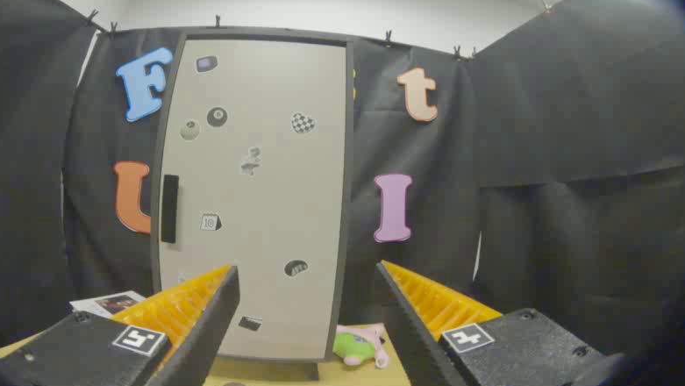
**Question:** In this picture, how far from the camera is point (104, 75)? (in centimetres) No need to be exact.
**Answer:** 84

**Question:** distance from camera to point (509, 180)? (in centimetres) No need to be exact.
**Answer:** 106

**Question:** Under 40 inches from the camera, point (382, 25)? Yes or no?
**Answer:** No.

